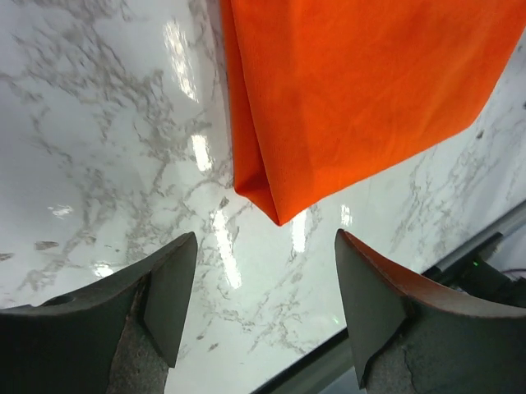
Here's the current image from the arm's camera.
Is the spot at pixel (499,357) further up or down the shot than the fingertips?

In the shot, the spot at pixel (499,357) appears further down.

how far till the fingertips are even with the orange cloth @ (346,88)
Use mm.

Around 76 mm forward.

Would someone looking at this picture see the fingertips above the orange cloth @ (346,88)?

No.

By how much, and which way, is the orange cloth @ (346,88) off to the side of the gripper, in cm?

Roughly 4.5 cm to the right.

